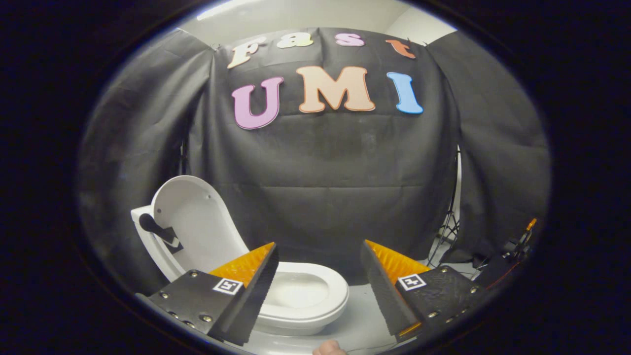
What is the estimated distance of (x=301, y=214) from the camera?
0.77 meters

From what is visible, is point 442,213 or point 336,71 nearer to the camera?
point 336,71

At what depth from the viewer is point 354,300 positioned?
0.62m

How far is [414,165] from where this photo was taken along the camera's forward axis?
0.68 metres

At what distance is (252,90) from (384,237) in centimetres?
117.1

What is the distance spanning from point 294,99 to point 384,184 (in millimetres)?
648

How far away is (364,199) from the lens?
0.72m

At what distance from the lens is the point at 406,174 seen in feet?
2.26

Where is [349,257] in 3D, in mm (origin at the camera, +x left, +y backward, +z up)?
(-158, -763, -442)

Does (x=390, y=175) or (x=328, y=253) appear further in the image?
(x=328, y=253)

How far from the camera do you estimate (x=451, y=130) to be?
0.66m

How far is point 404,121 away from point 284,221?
839mm

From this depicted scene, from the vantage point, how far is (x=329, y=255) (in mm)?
778

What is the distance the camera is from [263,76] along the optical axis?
69.2 cm

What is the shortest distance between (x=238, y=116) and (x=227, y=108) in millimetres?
124

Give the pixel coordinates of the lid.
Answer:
(196, 222)

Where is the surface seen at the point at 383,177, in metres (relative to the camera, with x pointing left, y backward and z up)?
(-0.291, -0.702, 0.033)
